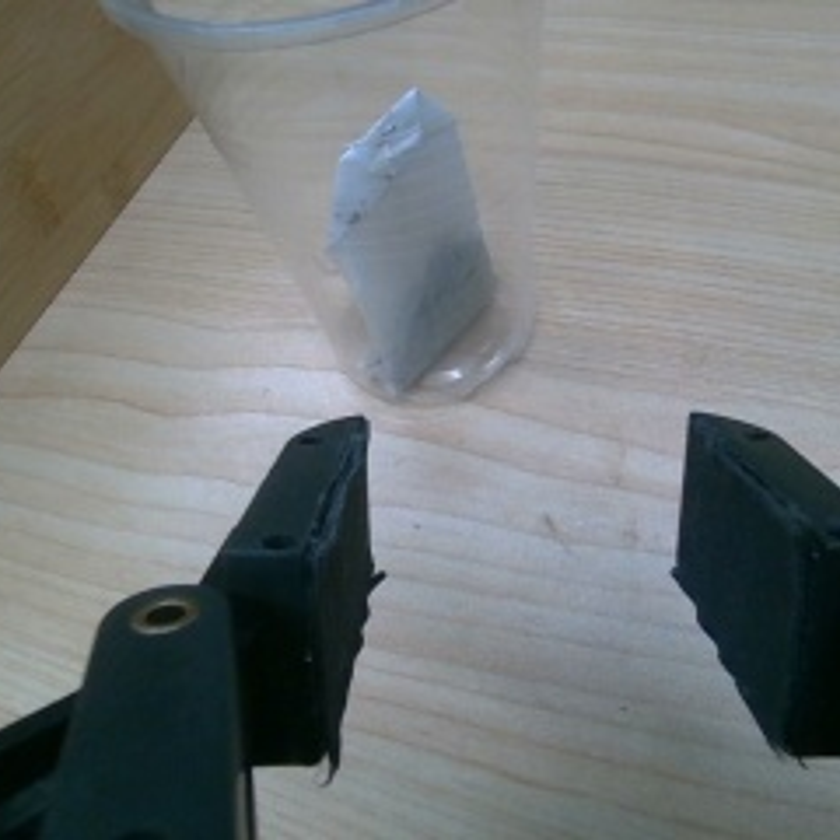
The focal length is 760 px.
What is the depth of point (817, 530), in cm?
7.1
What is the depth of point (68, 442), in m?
0.18
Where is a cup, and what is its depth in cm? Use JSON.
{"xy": [365, 99], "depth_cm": 10.3}
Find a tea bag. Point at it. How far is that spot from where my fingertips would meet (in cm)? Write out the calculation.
Where the fingertips would meet: pixel (524, 464), depth ≈ 11.2 cm
Tea bag: pixel (407, 243), depth ≈ 13.0 cm
Forward = object depth - fingertip depth = 13.0 - 11.2 = 1.8 cm
Right of the fingertips ≈ -1.9 cm
Down from the fingertips ≈ -3.7 cm
Distance = sqrt(forward^2 + right^2 + down^2) = sqrt(1.8^2 + (-1.9)^2 + (-3.7)^2) = 4.5 cm
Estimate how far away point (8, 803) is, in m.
0.06
